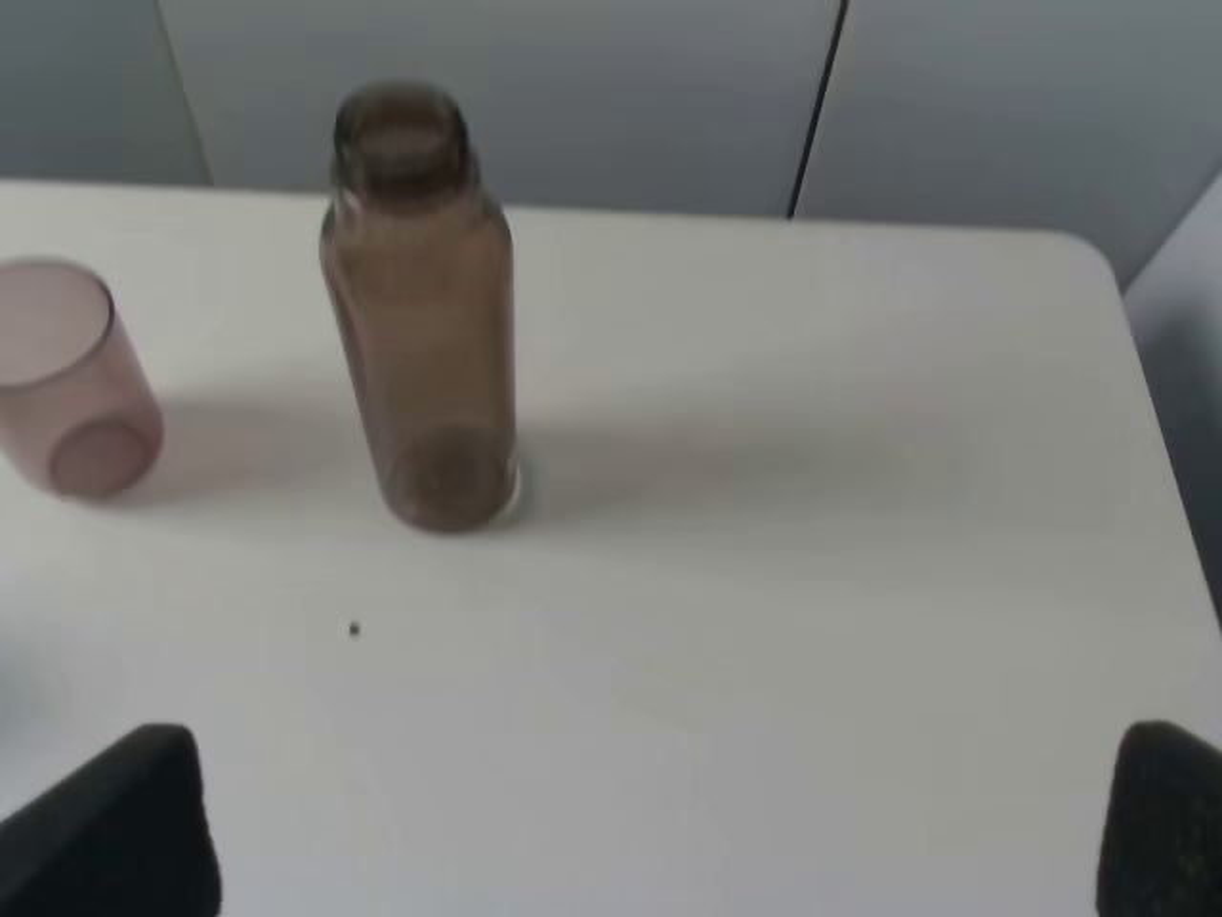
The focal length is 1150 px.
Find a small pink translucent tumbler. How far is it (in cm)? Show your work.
Position in the image: (79, 409)
Opposite edges: (81, 268), (81, 497)
Apparent span = 497 - 268 = 229 px
Actual span: about 9.6 cm
Distance from the camera = focal length * actual span / apparent span = 1150 * 9.6 / 229 = 48.2 cm
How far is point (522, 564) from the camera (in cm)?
48.3
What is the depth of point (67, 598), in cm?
46.5
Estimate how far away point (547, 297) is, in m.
0.557
